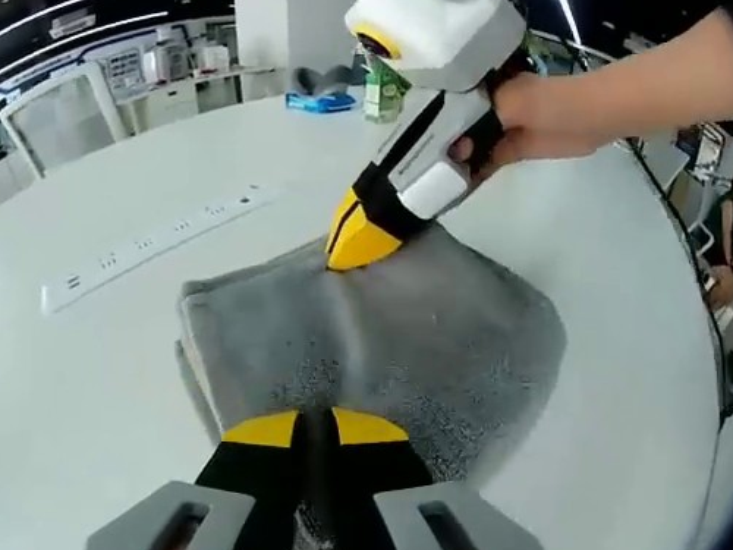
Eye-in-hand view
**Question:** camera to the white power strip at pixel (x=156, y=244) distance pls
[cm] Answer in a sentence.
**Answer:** Along the camera's viewing axis, the white power strip at pixel (x=156, y=244) is 24.1 centimetres out.

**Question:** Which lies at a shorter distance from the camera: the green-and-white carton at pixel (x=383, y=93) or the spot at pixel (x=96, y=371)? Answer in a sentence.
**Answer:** Of the green-and-white carton at pixel (x=383, y=93) and the spot at pixel (x=96, y=371), the shallower in depth is the spot at pixel (x=96, y=371).

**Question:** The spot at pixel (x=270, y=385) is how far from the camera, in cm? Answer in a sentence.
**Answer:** In camera coordinates, the spot at pixel (x=270, y=385) has a depth of 11.8 centimetres.

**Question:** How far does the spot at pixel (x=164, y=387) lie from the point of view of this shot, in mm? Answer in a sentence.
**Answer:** The z-distance from the camera to the spot at pixel (x=164, y=387) is 142 millimetres.

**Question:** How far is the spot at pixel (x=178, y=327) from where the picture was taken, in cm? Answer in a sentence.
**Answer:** The spot at pixel (x=178, y=327) lies at roughly 17.6 centimetres from the camera.

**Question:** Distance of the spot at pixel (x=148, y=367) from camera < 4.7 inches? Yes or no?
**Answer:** no

